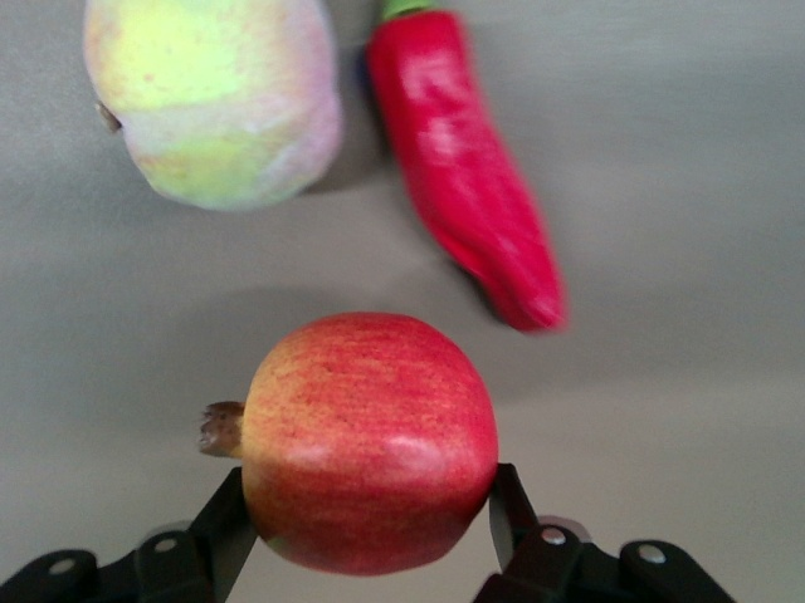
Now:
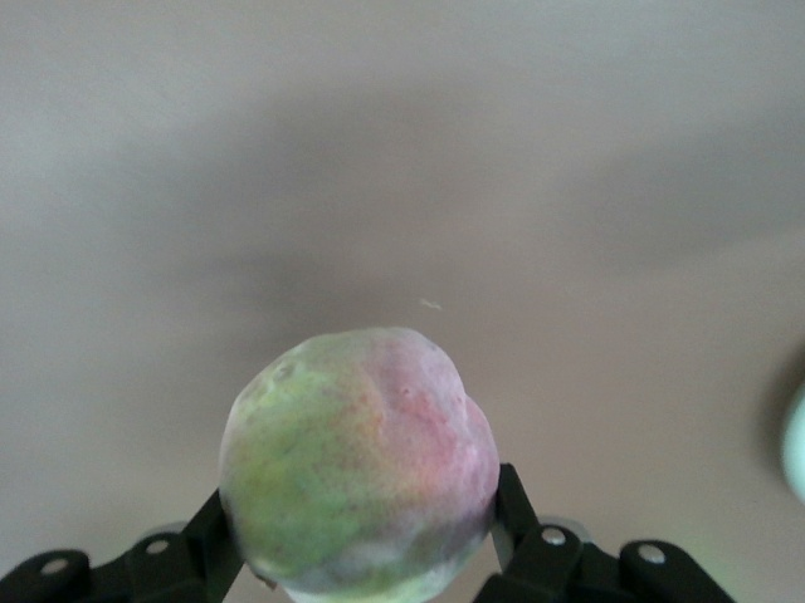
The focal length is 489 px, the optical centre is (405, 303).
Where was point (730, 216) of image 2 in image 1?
out of view
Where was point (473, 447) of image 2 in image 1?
moved
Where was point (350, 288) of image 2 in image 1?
[711, 173]
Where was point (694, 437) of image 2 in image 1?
out of view
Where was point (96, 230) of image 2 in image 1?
out of view
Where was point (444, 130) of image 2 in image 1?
out of view
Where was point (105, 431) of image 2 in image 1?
[135, 417]
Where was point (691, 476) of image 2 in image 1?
out of view
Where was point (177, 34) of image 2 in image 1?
out of view
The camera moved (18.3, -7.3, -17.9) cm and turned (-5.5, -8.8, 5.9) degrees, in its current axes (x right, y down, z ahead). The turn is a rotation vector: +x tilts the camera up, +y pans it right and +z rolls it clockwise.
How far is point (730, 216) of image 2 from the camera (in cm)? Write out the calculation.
Same point in image 1: out of view, so can't triangulate
Estimated depth ~ 30.0 cm
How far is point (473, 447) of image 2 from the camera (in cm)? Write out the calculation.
Same point in image 1: it moved, so can't triangulate
Estimated depth ~ 13.4 cm
